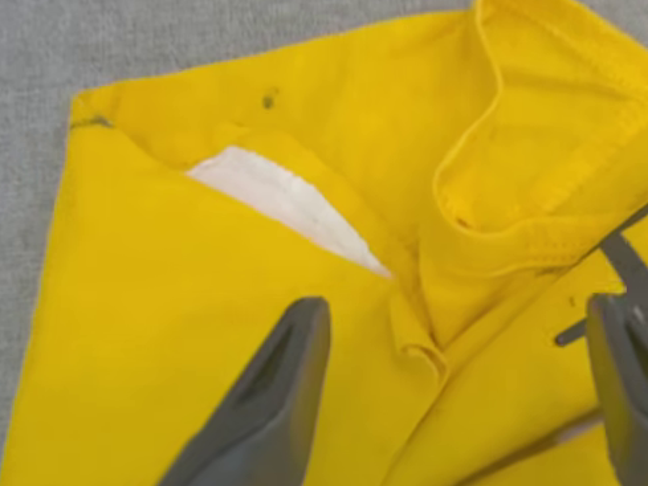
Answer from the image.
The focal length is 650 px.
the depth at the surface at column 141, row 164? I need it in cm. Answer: 15.9cm
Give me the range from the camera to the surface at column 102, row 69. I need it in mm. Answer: 170mm
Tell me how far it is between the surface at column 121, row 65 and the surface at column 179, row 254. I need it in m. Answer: 0.051m
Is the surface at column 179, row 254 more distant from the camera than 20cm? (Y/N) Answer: N
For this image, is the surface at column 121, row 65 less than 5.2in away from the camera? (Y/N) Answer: N
